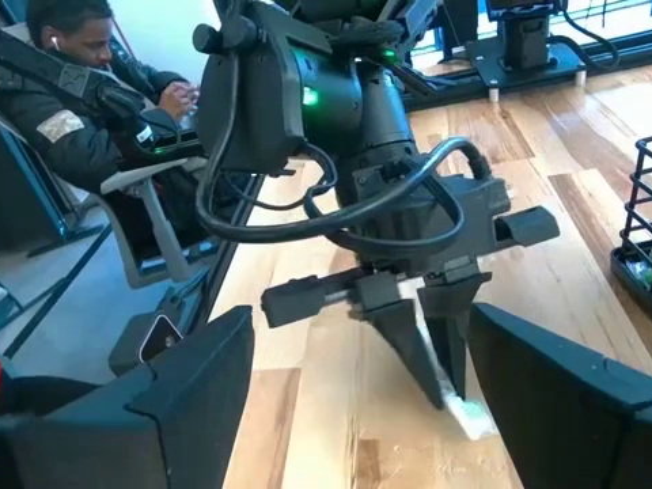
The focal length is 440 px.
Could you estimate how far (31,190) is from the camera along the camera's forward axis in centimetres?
229.3

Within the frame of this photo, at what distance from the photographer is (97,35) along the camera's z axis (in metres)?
1.166

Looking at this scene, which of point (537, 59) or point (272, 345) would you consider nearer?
point (272, 345)

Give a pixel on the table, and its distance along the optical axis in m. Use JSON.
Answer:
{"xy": [304, 340], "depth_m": 0.337}

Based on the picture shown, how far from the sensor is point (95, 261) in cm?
214.0

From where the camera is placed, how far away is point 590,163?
16.61 inches

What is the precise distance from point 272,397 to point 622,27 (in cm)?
69.7

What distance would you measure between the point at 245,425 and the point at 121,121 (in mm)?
554

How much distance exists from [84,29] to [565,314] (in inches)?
51.88

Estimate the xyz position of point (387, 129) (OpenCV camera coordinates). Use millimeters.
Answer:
(34, -63, 240)

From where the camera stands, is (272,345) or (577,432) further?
(272,345)

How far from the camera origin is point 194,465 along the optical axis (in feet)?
0.230

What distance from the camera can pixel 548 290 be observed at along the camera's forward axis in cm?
31.6

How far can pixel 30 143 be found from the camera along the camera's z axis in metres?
1.022

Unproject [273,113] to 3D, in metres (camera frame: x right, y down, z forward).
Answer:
(-0.023, -0.058, 0.194)

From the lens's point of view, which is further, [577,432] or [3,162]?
[3,162]

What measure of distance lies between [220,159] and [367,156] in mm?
81

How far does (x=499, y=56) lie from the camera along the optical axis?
2.059 ft
